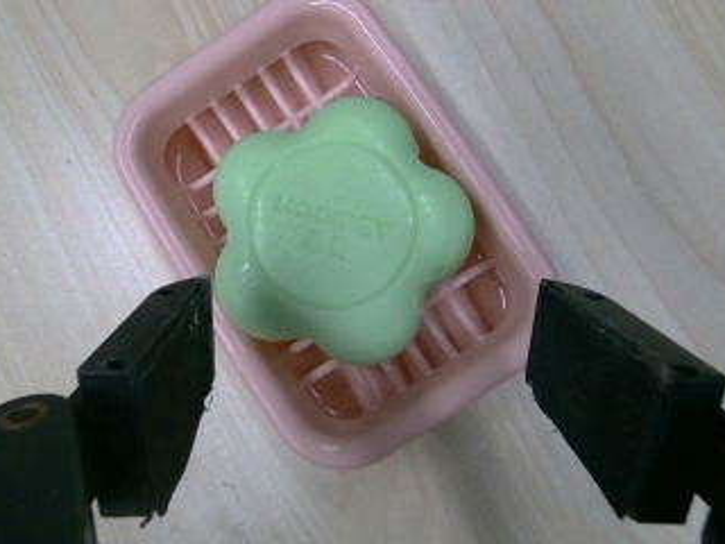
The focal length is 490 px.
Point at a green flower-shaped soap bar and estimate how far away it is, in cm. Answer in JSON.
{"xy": [350, 221], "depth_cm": 11.2}
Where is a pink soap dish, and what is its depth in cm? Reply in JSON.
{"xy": [309, 53], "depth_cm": 15.1}
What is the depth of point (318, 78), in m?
0.152
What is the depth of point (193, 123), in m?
0.149
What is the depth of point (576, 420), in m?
0.082
